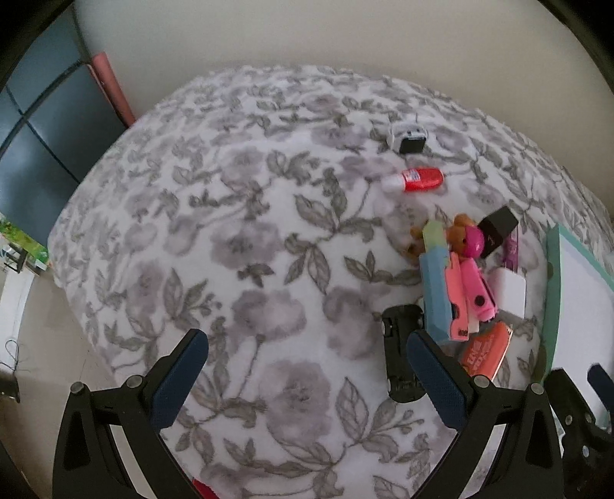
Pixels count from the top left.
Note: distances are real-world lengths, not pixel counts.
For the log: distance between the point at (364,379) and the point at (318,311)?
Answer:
around 7.0 cm
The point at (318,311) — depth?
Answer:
around 19.7 cm
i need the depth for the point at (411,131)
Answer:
around 23.7 cm
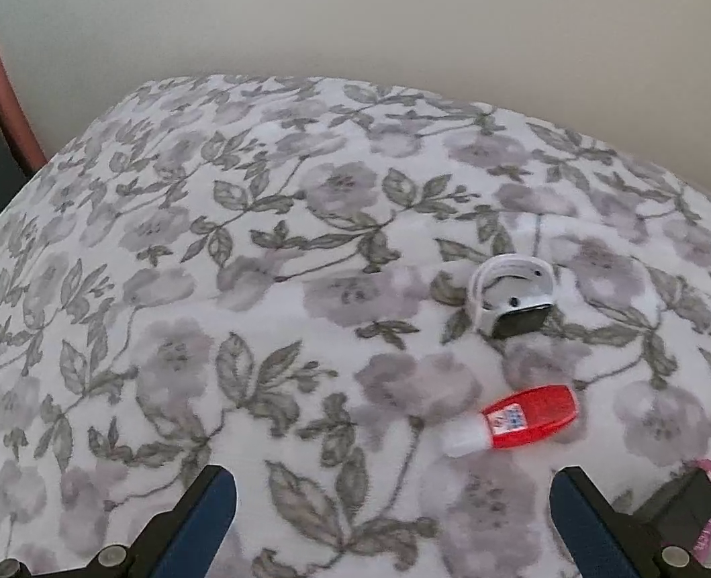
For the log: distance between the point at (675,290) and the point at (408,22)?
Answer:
around 39.1 cm
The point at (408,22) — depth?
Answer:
around 40.5 cm
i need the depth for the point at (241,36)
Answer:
around 50.5 cm
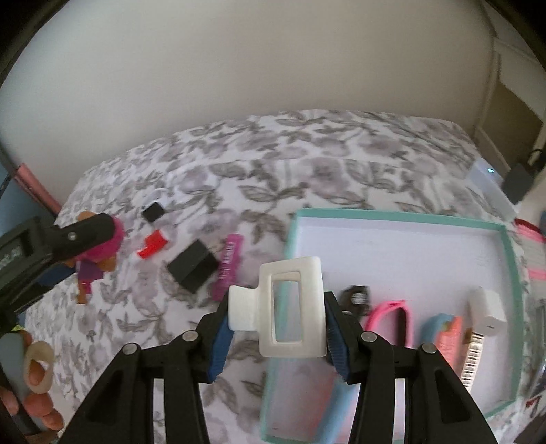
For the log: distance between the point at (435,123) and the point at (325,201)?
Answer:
around 35.0 cm
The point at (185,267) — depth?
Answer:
around 20.8 cm
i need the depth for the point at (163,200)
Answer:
around 31.4 cm
